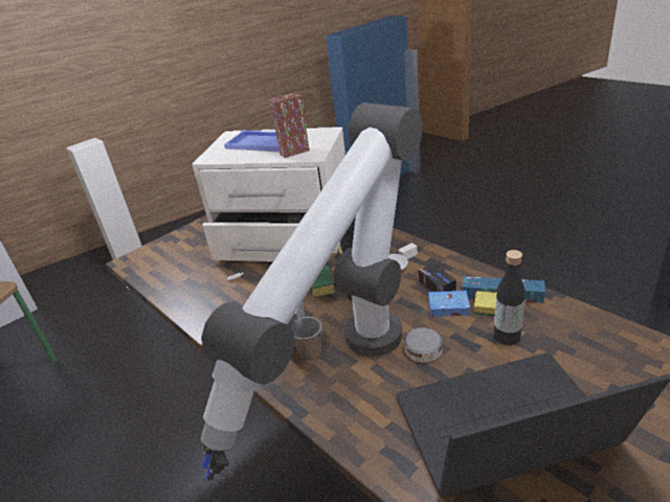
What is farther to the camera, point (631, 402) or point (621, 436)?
point (621, 436)

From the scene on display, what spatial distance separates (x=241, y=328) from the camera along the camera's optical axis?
32.25 inches

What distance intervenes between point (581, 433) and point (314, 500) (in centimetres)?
116.9

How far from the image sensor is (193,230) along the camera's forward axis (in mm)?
1816

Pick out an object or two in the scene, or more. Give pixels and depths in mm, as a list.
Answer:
- sponge (324,282): 1412 mm
- cup (307,329): 1245 mm
- box (290,124): 1437 mm

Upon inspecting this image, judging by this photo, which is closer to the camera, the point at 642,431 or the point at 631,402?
the point at 631,402

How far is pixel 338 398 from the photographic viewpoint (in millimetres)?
1112

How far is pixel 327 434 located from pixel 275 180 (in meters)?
0.732

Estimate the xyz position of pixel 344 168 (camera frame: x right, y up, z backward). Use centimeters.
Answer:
(1.9, 15.5, -98.2)

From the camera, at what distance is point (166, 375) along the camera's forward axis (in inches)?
92.70

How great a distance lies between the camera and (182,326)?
54.23 inches

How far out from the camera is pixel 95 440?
6.865 ft

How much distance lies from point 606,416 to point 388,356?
19.01 inches

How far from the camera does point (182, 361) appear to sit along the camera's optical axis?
242.3 cm

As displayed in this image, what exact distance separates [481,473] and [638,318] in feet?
5.990

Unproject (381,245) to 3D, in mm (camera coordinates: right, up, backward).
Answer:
(99, 12, -1103)

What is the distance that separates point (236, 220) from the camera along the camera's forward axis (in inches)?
68.79
